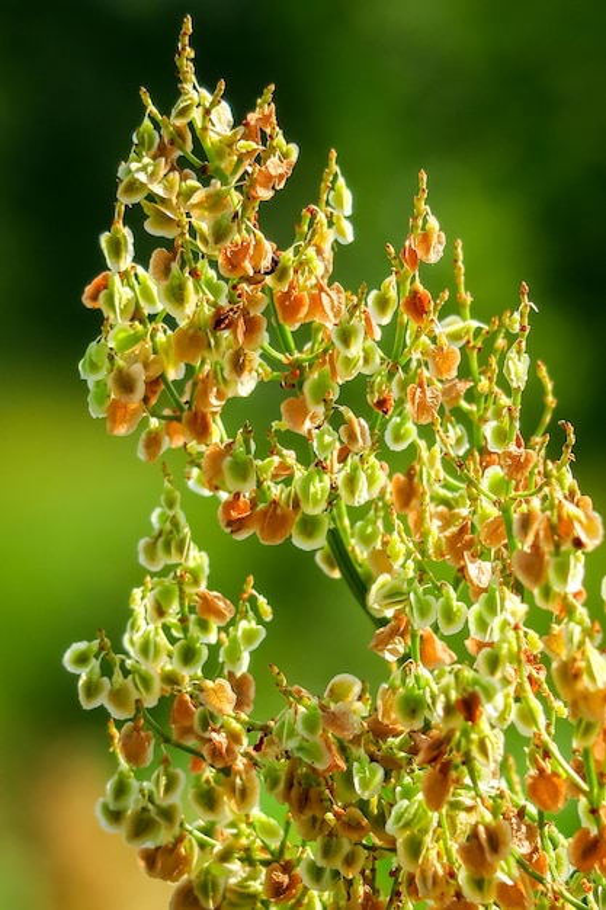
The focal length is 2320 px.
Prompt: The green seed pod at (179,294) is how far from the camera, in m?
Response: 0.190 metres, roughly.

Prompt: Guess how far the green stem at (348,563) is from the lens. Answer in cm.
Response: Roughly 20.6 centimetres from the viewpoint.

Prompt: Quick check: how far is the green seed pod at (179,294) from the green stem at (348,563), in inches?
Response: About 1.2 inches apart.

